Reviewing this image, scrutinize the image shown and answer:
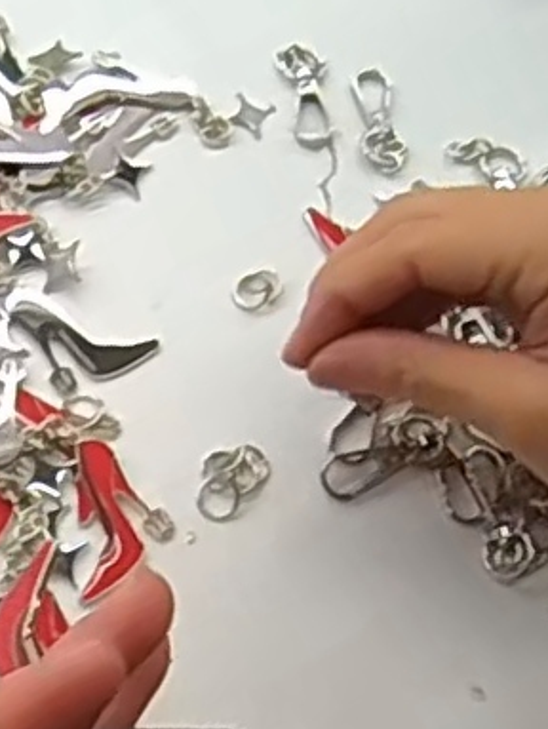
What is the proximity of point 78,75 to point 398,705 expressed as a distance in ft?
0.75

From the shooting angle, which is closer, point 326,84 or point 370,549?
point 370,549

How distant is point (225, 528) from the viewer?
0.32 meters

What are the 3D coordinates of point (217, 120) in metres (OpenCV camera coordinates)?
(-0.020, -0.082, 0.381)

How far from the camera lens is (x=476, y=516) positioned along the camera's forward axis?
1.089ft

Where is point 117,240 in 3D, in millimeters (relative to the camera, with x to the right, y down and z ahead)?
(-51, -40, 359)

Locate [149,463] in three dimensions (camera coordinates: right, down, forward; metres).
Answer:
(-0.037, 0.029, 0.329)

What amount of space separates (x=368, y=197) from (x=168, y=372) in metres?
0.09

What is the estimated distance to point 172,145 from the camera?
14.81 inches

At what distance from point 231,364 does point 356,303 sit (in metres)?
0.07

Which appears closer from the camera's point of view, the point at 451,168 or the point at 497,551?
the point at 497,551

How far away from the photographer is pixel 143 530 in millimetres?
318

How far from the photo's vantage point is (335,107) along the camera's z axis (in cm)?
39.1

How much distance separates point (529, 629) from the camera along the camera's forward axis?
1.064 feet

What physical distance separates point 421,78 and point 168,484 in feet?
0.59

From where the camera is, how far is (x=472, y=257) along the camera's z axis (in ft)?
0.87

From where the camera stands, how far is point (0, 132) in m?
0.36

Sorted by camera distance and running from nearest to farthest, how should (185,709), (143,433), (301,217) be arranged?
(185,709) → (143,433) → (301,217)

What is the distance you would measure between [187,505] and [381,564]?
0.06 metres

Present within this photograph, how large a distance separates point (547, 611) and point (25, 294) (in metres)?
0.18

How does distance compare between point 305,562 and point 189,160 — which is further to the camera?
point 189,160

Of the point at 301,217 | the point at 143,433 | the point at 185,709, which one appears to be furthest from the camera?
the point at 301,217

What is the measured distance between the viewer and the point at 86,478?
0.32 metres
